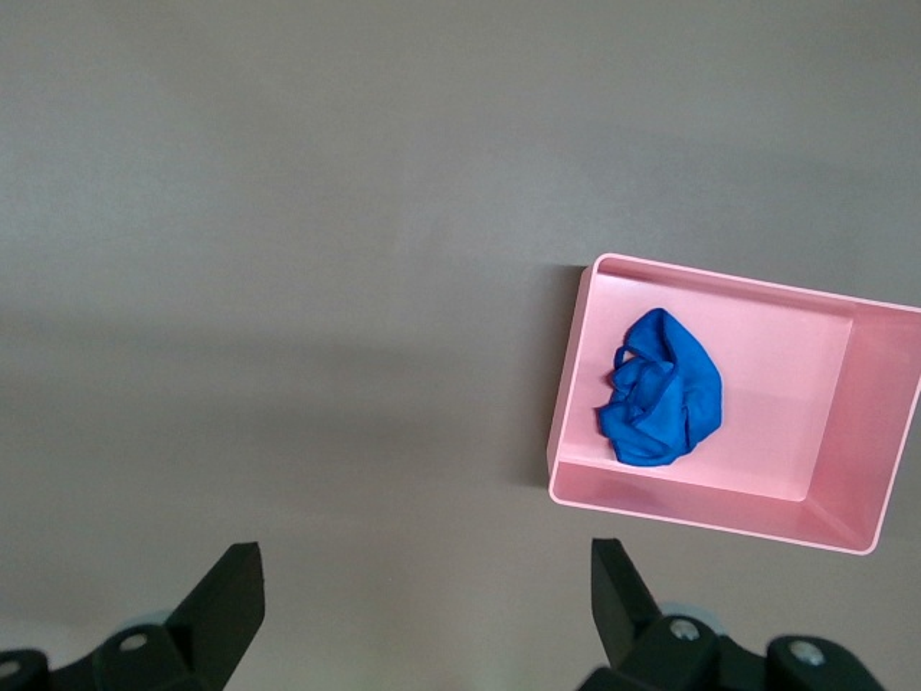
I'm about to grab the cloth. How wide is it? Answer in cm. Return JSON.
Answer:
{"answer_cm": 13.8}
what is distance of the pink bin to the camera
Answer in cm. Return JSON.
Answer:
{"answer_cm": 61.4}
